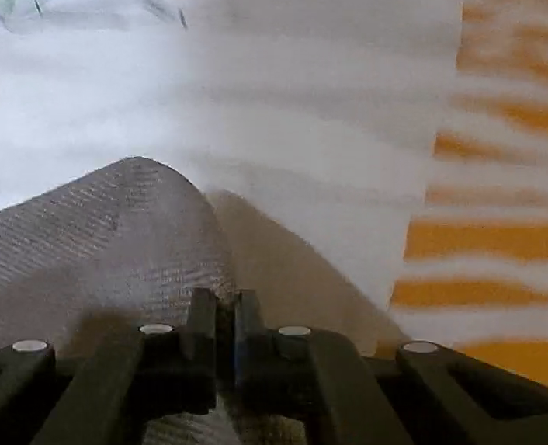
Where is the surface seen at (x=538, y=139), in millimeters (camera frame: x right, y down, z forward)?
(111, -33, 224)

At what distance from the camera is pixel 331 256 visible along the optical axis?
20.1 centimetres

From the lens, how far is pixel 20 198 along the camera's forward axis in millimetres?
252

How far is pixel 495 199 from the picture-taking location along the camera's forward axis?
0.205m

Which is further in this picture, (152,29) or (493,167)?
(152,29)

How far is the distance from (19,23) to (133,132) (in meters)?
0.191

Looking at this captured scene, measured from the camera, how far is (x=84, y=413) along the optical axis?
7.0 cm

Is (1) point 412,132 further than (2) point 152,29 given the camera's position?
No

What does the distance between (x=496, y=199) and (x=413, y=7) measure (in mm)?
161

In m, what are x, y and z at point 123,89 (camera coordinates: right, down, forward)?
(-0.079, -0.069, 0.293)

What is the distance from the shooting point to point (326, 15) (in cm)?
31.8

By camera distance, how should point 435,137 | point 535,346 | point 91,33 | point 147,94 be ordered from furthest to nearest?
point 91,33 > point 147,94 > point 435,137 > point 535,346

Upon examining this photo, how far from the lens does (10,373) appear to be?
0.078 meters

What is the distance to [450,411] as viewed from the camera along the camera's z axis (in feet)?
0.239

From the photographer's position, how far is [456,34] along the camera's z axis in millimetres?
291

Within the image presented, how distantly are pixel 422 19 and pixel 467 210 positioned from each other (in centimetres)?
15.0

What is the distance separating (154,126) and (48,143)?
58 millimetres

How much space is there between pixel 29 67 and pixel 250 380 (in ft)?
0.971

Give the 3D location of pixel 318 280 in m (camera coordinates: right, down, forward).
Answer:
(0.015, 0.020, 0.195)

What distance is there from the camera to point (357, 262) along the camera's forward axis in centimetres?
19.7

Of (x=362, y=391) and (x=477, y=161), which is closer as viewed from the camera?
(x=362, y=391)

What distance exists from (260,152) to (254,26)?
109 millimetres

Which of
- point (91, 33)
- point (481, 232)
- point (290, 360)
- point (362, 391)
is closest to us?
point (362, 391)
